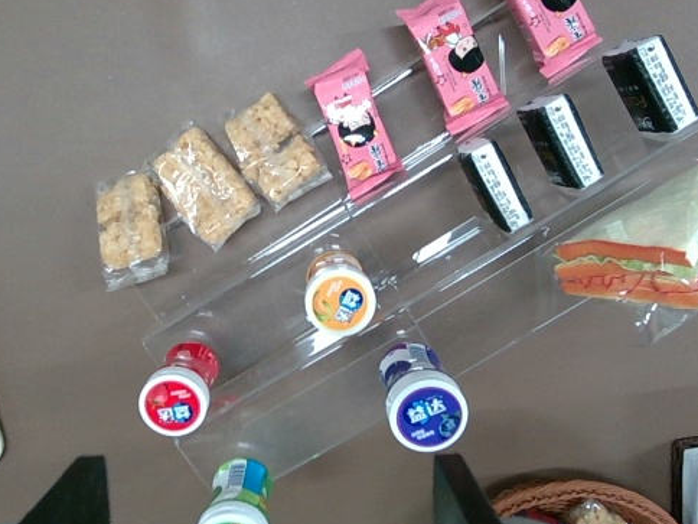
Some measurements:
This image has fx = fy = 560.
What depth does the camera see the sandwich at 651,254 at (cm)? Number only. 37.3
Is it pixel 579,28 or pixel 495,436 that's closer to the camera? pixel 579,28
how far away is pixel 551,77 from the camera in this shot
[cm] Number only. 51.9
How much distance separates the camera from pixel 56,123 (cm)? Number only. 55.1
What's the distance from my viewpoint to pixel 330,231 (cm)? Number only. 58.7
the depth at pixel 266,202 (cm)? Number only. 57.6
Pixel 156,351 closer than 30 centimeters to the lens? No
